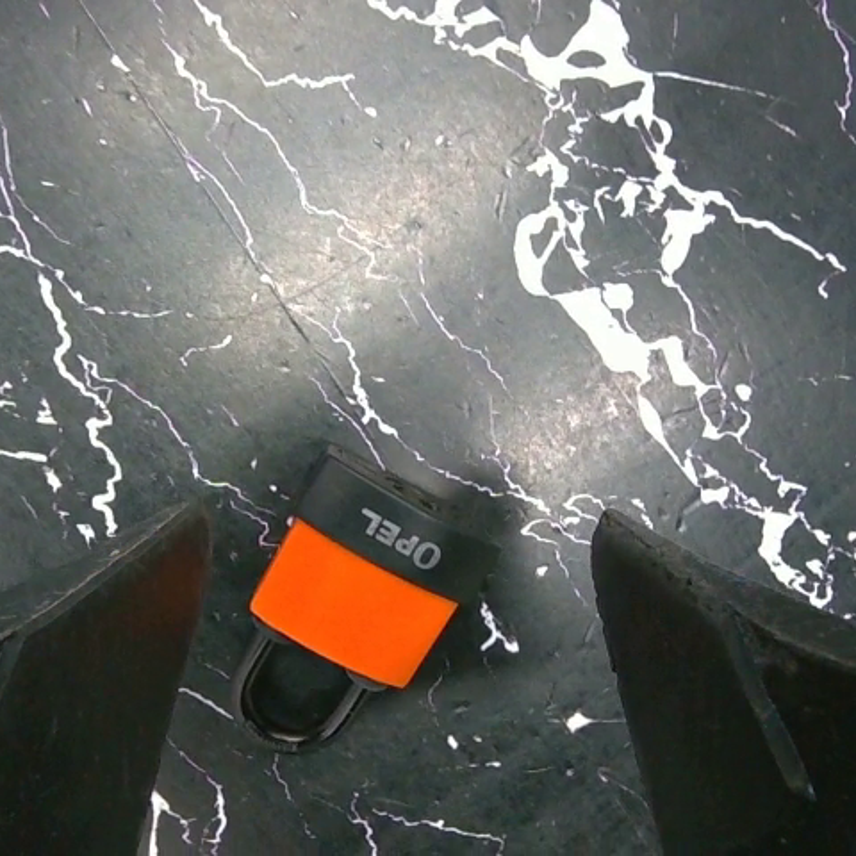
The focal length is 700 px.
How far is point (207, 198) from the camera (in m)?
0.165
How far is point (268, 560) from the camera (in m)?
0.173
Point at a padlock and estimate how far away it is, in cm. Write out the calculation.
Position in the image: (371, 571)
Opposite edges: (265, 577), (424, 657)
Apparent size = √((424 - 265)² + (657 - 577)²) = 178 px
True size ≈ 4.1 cm
Depth = focal length × true size / apparent size = 700 × 4.1 / 178 = 16.1 cm
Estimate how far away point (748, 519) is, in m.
0.188
